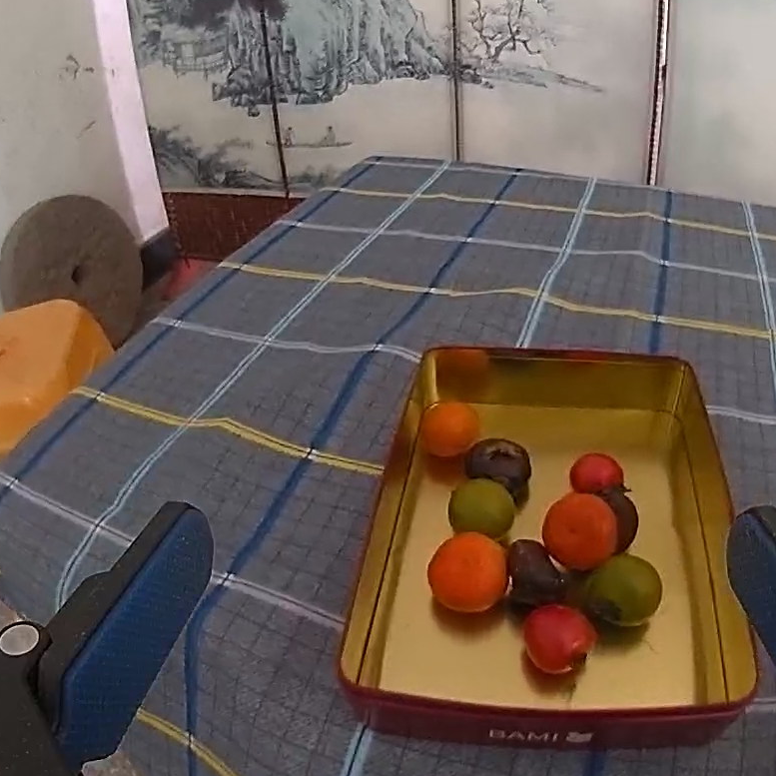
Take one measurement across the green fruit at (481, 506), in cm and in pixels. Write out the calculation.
Actual size ≈ 3.4 cm
Opposite edges: (450, 502), (514, 512)
Size in the image = √((514 − 450)² + (512 − 502)²) = 65 px
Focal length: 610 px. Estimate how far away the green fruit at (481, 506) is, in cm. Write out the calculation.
Depth = focal length × actual size / size in the image = 610 × 3.4 / 65 = 31.9 cm
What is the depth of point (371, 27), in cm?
127.6
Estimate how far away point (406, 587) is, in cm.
30.1
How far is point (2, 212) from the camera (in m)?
1.26
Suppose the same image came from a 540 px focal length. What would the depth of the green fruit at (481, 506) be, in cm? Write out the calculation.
Depth = focal length × actual size / size in the image = 540 × 3.4 / 65 = 28.2 cm
